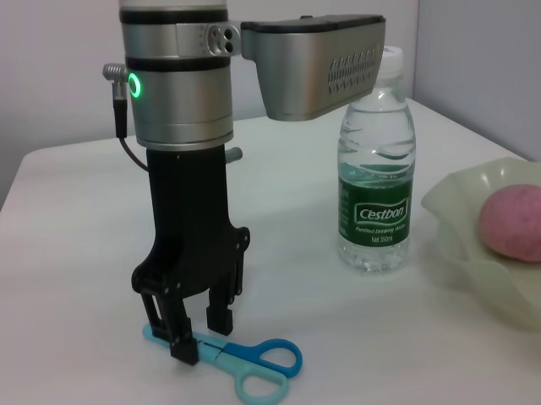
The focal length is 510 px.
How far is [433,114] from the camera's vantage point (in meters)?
0.766

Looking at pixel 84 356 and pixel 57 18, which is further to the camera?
pixel 57 18

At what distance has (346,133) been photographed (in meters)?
0.385

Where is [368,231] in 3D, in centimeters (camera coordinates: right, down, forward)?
(7.2, 2.2, 40.3)

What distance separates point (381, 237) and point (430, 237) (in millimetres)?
90

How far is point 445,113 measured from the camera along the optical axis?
79.4cm

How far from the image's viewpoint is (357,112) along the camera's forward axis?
1.236 ft

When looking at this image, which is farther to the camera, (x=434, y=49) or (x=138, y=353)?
(x=434, y=49)

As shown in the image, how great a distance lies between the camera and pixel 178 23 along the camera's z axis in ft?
0.813

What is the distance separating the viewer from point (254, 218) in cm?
52.3

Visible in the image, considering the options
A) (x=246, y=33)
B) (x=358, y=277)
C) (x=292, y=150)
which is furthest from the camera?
(x=292, y=150)

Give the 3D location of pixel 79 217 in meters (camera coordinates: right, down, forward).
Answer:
(-0.209, 0.015, 0.547)

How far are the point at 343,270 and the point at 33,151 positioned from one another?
539mm

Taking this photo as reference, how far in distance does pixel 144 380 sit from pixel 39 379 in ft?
0.237

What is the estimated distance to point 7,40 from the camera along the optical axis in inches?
26.88

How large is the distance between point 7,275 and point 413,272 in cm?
35.3

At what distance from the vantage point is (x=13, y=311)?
411mm
